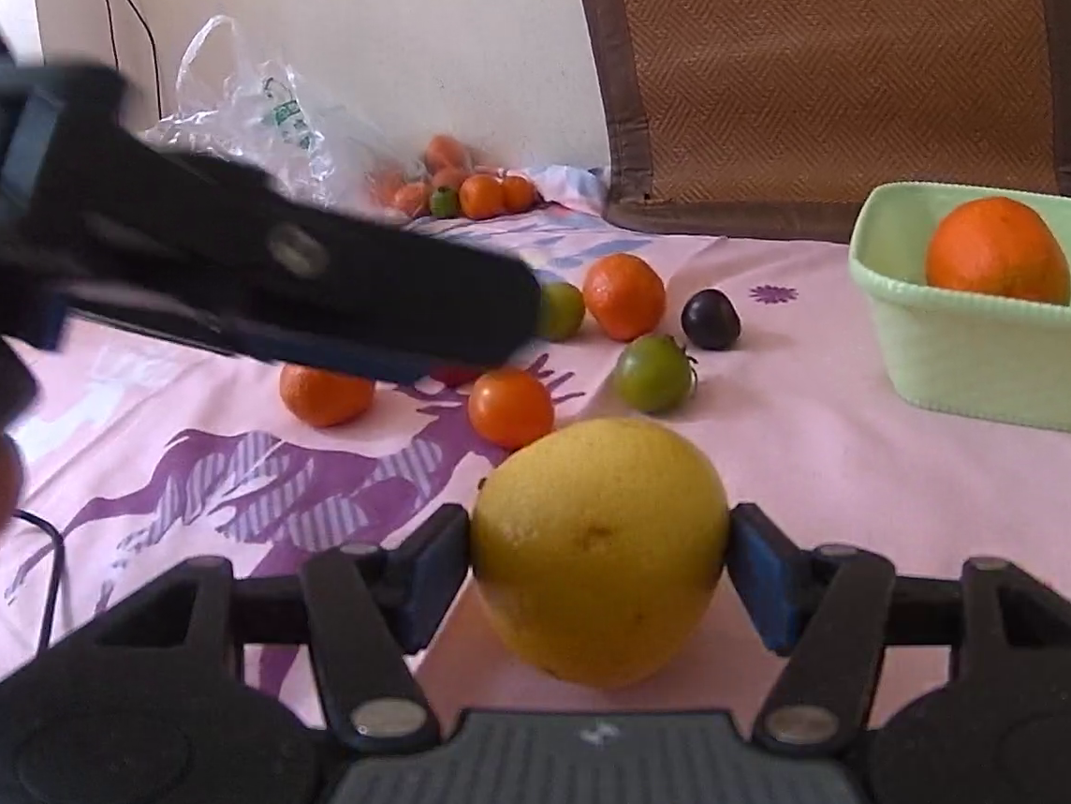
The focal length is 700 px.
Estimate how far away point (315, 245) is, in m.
0.08
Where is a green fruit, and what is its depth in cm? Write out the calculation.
Position in the image: (653, 371)
Endpoints: (631, 343), (674, 408)
Span in the image = √((674 - 631)² + (408 - 343)²) = 78 px
Real span ≈ 2.9 cm
Depth = focal length × real span / span in the image = 700 × 2.9 / 78 = 26.0 cm
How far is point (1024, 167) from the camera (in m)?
0.43
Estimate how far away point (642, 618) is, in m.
0.12
